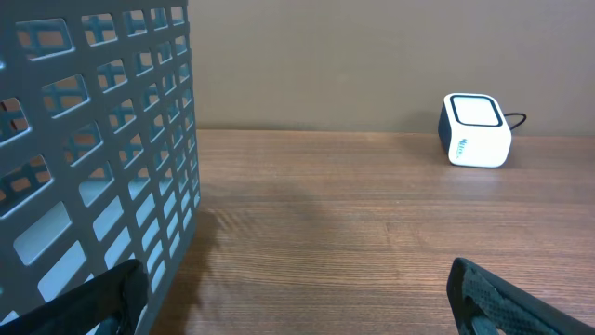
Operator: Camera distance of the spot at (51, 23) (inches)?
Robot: Roughly 12.2 inches from the viewpoint.
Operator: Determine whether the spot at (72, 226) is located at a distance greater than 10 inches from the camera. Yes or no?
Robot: no
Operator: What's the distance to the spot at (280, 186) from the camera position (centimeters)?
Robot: 44.9 centimeters.
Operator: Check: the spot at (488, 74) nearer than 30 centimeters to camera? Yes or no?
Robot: no
